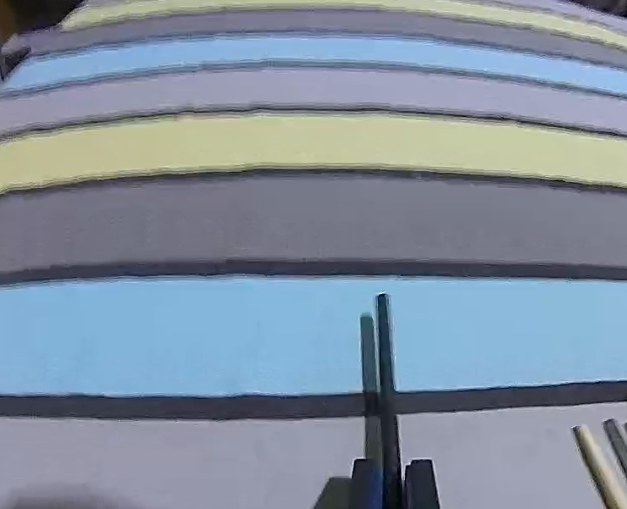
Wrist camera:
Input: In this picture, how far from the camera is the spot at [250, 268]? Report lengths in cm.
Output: 17.7
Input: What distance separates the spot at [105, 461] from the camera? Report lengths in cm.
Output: 12.9
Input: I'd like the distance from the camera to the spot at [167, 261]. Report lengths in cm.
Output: 17.9
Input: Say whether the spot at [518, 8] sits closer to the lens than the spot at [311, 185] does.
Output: no
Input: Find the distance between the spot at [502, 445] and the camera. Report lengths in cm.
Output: 13.2
